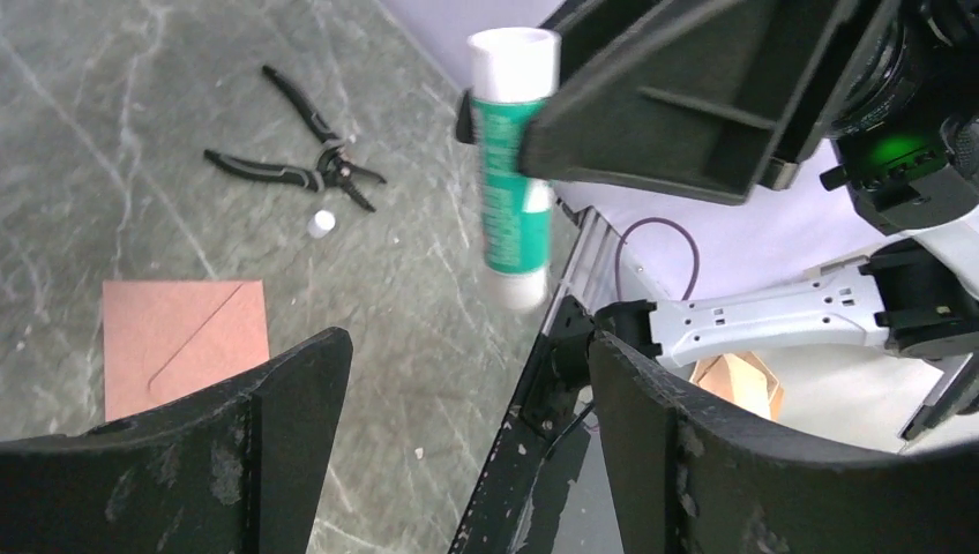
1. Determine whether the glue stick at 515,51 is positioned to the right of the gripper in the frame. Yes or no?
Yes
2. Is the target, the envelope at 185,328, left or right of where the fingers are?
Left, no doubt.
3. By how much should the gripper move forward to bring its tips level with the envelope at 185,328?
The envelope at 185,328: 127 mm.
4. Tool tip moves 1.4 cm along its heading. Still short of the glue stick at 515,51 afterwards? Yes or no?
Yes
